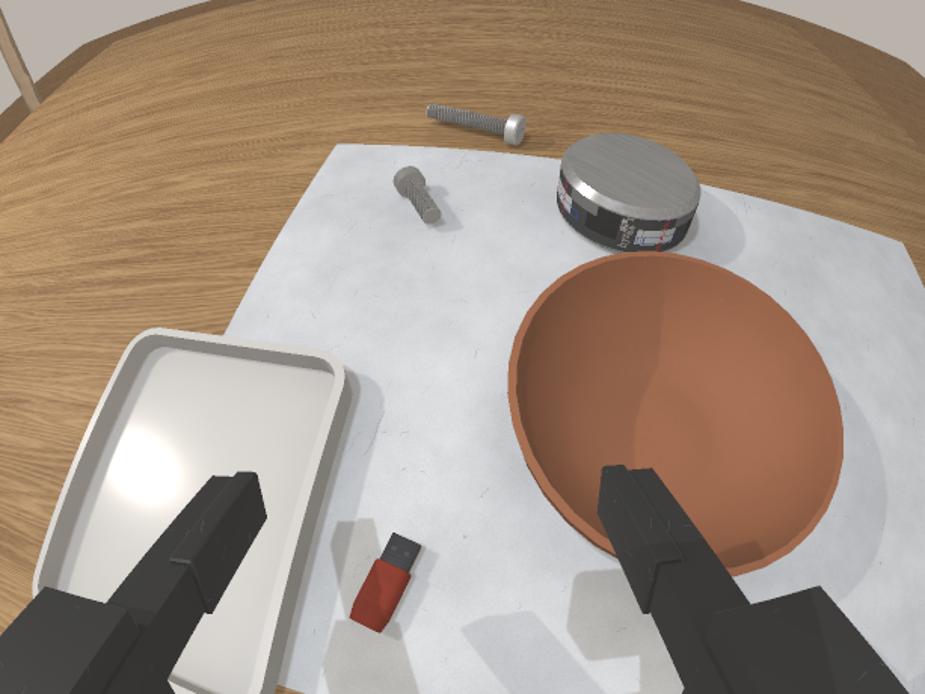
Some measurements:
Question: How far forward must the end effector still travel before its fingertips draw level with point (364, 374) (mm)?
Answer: For the fingertips to be even with point (364, 374), the arm must advance 104 millimetres.

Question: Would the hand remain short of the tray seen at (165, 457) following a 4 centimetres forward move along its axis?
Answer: Yes

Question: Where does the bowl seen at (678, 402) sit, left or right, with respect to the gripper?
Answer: Measured against the claw, the bowl seen at (678, 402) lies right.

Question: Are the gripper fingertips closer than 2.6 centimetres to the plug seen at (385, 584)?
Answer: No

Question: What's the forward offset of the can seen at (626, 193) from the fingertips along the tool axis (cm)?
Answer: The forward distance from the fingertips along the tool axis to the can seen at (626, 193) is 14.4 centimetres.

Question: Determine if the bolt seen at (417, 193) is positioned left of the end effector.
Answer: Yes

